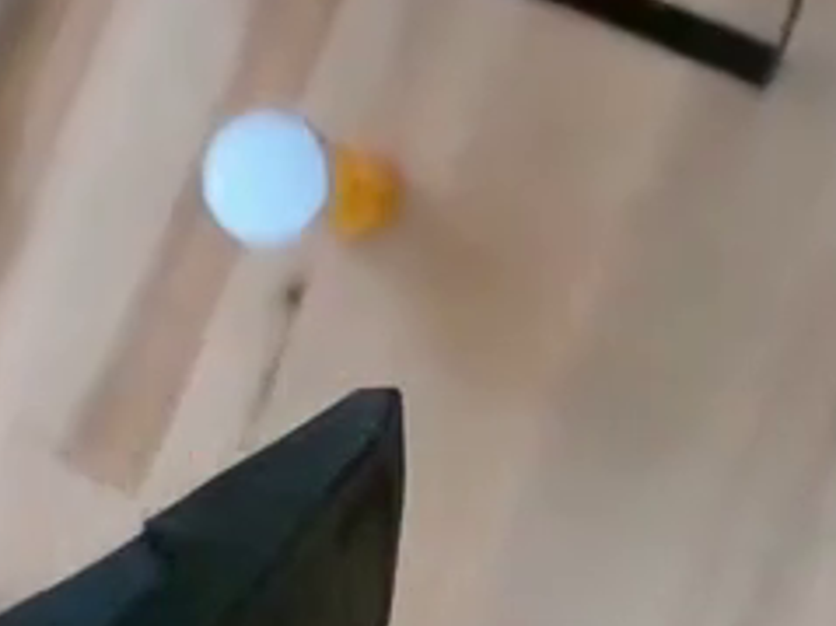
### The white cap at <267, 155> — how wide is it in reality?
0.025 m

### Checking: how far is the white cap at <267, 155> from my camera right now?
0.227 m

